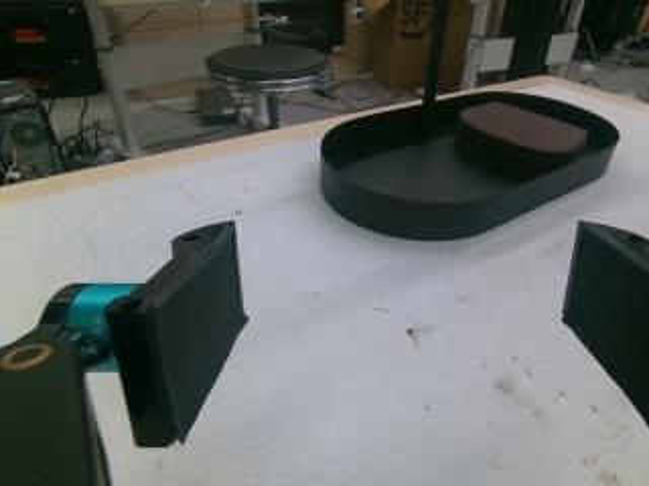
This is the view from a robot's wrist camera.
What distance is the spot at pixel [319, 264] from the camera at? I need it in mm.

271 mm

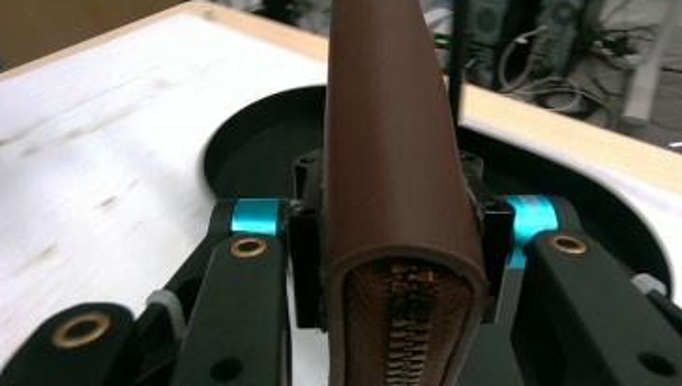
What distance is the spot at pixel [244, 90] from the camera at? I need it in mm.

409 mm

